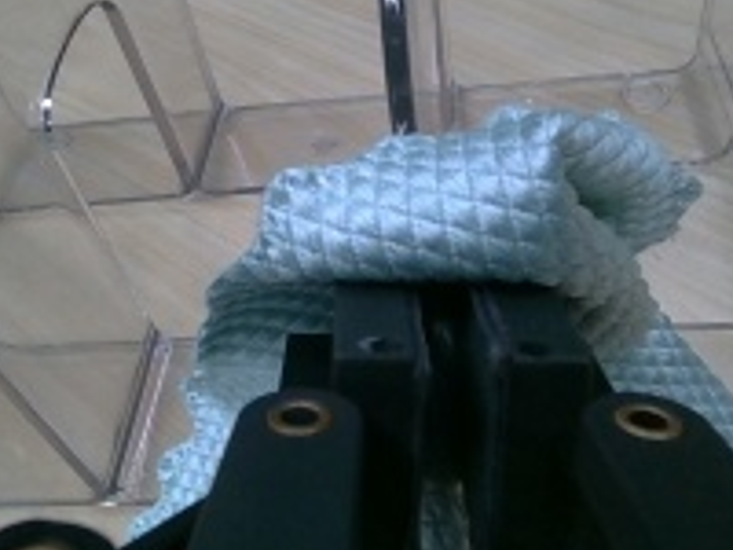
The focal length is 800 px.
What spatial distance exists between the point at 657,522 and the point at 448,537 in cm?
3.2

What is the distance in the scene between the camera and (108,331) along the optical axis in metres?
0.222

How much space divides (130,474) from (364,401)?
0.135 m

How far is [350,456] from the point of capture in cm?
6.5

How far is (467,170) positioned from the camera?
0.091 metres

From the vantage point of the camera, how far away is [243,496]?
0.061m

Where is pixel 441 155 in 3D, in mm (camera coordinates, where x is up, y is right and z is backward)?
(14, 9, -94)

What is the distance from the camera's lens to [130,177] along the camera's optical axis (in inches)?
10.28

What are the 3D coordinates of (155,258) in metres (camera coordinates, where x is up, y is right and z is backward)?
(0.005, -0.063, -0.237)

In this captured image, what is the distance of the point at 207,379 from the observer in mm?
111

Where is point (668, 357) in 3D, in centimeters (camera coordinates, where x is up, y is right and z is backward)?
(-1.2, 4.3, -11.5)

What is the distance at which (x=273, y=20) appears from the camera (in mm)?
307

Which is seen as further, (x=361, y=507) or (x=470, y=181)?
(x=470, y=181)

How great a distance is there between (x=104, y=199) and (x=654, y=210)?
0.637 ft

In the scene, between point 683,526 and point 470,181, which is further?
point 470,181

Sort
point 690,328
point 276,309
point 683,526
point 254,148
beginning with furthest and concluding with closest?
point 254,148, point 690,328, point 276,309, point 683,526

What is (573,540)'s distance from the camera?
0.074 m

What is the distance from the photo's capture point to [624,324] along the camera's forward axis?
0.103 metres

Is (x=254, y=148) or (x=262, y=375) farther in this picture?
(x=254, y=148)

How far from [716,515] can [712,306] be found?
0.504ft

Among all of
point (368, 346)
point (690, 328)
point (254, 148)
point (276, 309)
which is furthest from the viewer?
point (254, 148)

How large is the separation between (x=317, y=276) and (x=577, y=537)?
4.1cm
